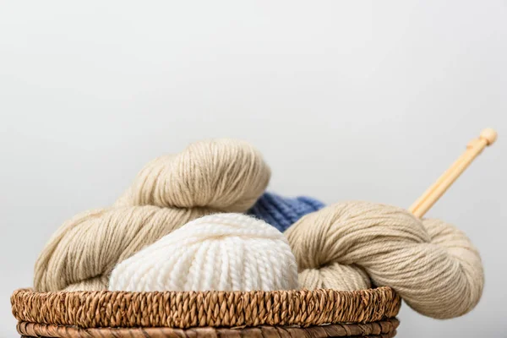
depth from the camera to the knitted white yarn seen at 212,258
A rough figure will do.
Approximately 64 cm.
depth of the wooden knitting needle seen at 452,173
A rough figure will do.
Approximately 87 cm.
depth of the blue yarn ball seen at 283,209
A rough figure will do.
Approximately 88 cm.
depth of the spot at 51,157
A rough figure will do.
Approximately 96 cm.
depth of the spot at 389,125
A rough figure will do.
Approximately 104 cm.
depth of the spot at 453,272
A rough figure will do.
Approximately 74 cm.
